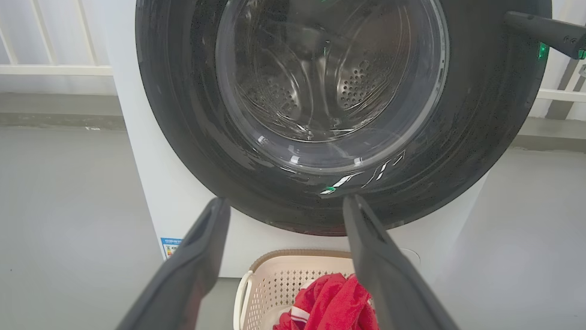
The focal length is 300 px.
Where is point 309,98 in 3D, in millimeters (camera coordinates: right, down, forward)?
(24, -104, 454)

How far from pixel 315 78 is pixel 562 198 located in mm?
1023

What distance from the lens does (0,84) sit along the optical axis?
1.284m

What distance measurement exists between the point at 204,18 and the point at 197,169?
0.682 feet

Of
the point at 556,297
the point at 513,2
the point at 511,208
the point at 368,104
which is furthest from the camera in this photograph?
the point at 511,208

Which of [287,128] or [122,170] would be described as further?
[122,170]

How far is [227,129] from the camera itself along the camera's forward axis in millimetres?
435

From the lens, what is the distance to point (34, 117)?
121.0 cm

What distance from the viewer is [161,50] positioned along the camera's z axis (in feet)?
1.143

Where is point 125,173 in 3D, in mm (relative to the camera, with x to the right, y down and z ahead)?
(-562, 29, 965)

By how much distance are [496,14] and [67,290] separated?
872mm

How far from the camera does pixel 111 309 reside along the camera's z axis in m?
0.571

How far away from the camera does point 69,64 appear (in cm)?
119.9

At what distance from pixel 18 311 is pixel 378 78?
0.796 metres

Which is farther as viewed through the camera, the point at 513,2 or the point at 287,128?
the point at 287,128

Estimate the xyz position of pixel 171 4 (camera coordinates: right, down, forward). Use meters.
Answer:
(-0.139, -0.183, 0.323)

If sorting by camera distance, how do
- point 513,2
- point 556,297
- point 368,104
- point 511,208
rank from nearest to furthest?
point 513,2, point 368,104, point 556,297, point 511,208

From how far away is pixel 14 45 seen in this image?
1.143m

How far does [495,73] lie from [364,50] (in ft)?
0.532

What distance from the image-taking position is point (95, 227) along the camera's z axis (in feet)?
2.490

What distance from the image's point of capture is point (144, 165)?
0.470 meters

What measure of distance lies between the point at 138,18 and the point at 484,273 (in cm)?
83.2

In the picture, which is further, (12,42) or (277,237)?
(12,42)
